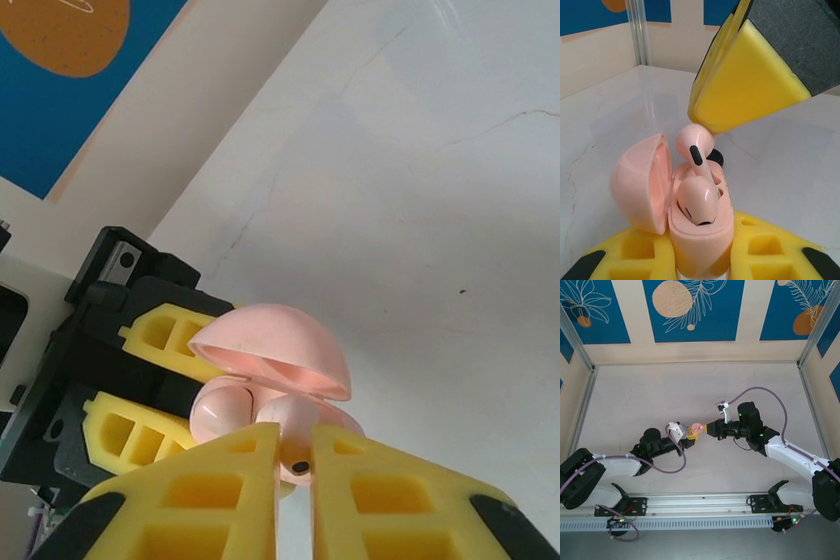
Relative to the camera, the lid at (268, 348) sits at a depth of 11 centimetres.
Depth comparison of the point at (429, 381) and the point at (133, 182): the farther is the point at (133, 182).
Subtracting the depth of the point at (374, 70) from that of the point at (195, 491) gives -39 centimetres.
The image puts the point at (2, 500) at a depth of 58 centimetres.
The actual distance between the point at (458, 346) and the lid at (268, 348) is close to 20 centimetres.
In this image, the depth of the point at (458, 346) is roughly 27 centimetres.
